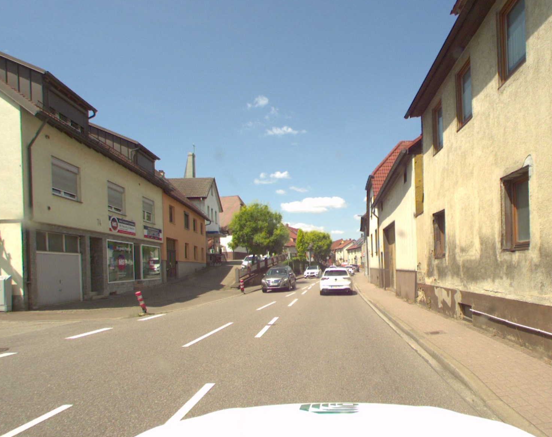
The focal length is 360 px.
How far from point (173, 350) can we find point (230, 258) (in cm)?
5057

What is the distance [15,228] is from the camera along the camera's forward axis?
14006mm

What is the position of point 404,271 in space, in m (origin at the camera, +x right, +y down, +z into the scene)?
(5.09, 2.01, 13.52)

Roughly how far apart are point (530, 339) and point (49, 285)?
54.0 ft

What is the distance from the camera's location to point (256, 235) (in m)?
31.9

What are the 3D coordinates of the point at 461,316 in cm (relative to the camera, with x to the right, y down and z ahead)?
(427, 219, 760)

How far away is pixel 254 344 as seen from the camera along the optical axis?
23.3 ft

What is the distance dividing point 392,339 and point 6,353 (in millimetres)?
7793

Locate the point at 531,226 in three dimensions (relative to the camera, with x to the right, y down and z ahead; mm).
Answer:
(3720, 89, 4832)

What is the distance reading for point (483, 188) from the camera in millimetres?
6495

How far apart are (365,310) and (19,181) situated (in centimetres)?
1272

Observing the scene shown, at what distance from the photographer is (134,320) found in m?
12.3

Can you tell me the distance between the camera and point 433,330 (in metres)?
6.91

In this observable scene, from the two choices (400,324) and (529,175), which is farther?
(400,324)

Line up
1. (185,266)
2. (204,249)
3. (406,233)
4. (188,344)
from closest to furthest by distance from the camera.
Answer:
(188,344) < (406,233) < (185,266) < (204,249)

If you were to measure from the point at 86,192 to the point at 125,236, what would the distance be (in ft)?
12.7

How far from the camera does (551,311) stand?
14.0 ft

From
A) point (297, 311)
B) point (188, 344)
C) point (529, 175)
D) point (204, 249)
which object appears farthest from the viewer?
point (204, 249)

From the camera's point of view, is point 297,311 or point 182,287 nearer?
point 297,311

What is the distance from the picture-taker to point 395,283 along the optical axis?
17.9m

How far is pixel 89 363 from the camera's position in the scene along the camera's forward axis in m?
6.39

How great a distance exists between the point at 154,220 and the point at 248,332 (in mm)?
18761

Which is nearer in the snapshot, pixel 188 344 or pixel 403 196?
pixel 188 344
